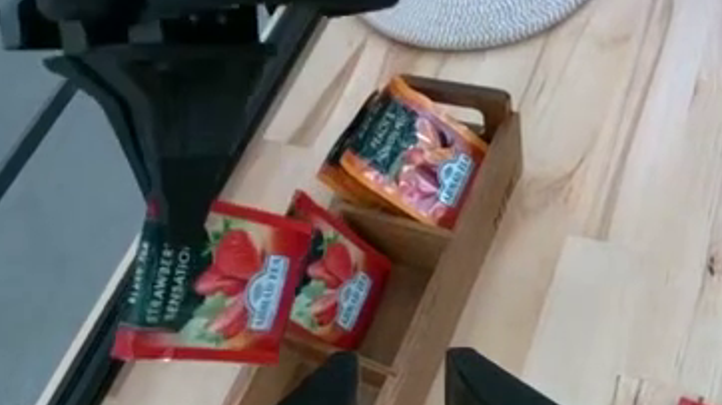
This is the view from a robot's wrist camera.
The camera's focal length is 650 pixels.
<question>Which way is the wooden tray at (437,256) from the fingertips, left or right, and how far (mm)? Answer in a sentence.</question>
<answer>Relative to the jaws, the side-to-side position of the wooden tray at (437,256) is 37 millimeters right.</answer>
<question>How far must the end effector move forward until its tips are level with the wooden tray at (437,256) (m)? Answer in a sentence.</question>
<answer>Depth-wise, along the approach, the wooden tray at (437,256) lies in front of the fingers by 0.226 meters.</answer>
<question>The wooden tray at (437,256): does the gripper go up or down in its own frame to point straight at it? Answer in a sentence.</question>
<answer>In the gripper's own frame, pointing straight at the wooden tray at (437,256) requires the gripper to move down.</answer>
